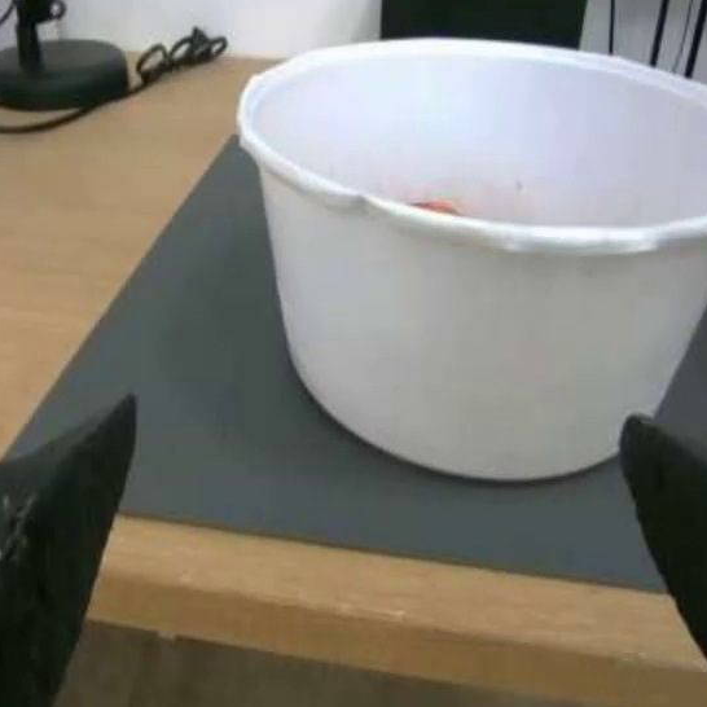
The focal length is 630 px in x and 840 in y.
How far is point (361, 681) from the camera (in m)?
1.117
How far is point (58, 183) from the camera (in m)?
0.483
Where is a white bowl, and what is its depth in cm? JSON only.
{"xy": [509, 245], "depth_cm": 19.1}
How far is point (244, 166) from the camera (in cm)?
51.1
